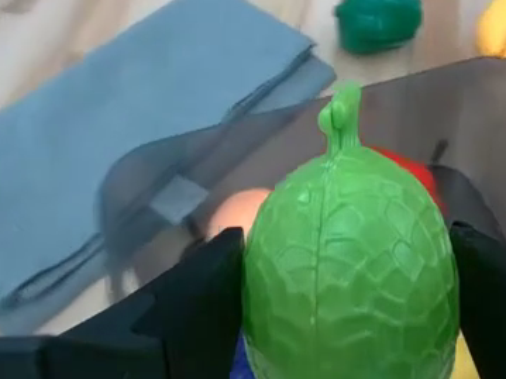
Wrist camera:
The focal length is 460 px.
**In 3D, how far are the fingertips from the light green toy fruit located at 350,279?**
Distance is 0.032 metres.

